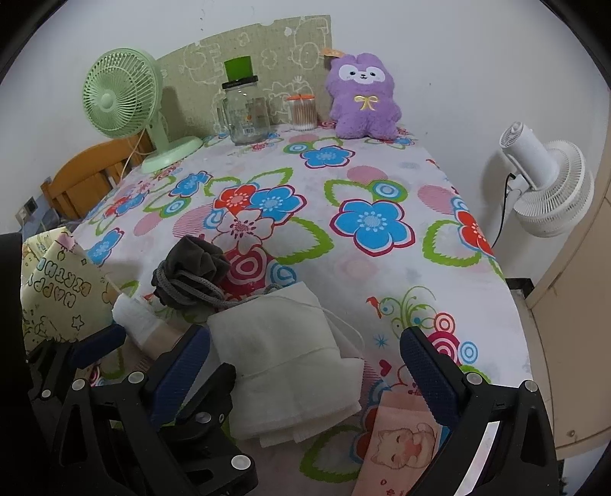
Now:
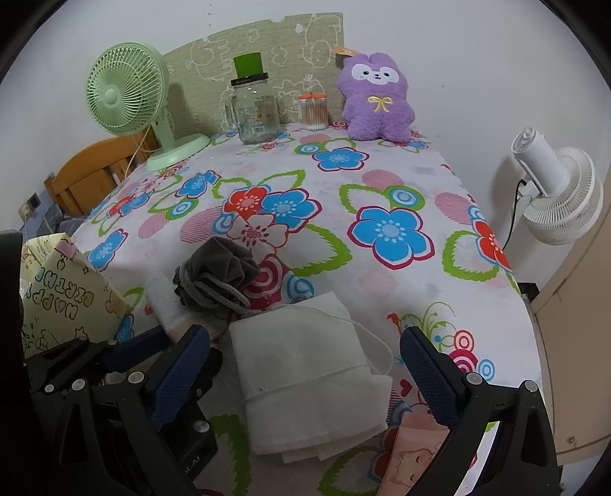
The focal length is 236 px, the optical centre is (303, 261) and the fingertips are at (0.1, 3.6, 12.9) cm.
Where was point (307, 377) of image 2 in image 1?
[279, 362]
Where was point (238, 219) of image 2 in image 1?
[227, 215]
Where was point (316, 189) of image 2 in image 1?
[302, 185]
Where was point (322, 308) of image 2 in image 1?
[293, 297]
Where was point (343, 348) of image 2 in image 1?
[313, 332]
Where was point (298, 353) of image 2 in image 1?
[271, 339]
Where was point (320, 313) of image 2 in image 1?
[290, 301]
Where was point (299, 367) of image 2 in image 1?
[272, 353]
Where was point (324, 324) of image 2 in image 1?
[294, 312]
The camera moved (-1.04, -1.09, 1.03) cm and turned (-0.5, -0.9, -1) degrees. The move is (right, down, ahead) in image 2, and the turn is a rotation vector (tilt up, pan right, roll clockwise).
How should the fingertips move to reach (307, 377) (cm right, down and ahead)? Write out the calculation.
Same point in image 1: (279, 362)
Lens distortion: too large to triangulate
Depth by eye ≈ 10.7 cm
Right of the camera ≈ 0.2 cm
Down from the camera ≈ 5.8 cm
From the fingertips = (right, down, depth) - fingertips = (0.2, 5.8, 10.7) - (0.1, 3.6, 12.9) = (0.1, 2.2, -2.2) cm
Between the fingers? maybe
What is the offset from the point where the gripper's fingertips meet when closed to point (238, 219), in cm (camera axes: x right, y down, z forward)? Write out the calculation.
Same point in image 1: (227, 215)
Lens distortion: small
Without the rotation = (227, 215) rotated by (0.5, 0.9, 1) degrees = (232, 212)
Disparity in y = 212 - 219 = -7 px, too small to triangulate
Depth by eye ≈ 24.3 cm
Right of the camera ≈ -7.0 cm
Down from the camera ≈ -4.5 cm
From the fingertips = (right, down, depth) - fingertips = (-7.0, -4.5, 24.3) - (0.1, 3.6, 12.9) = (-7.1, -8.1, 11.4) cm
Between the fingers? no
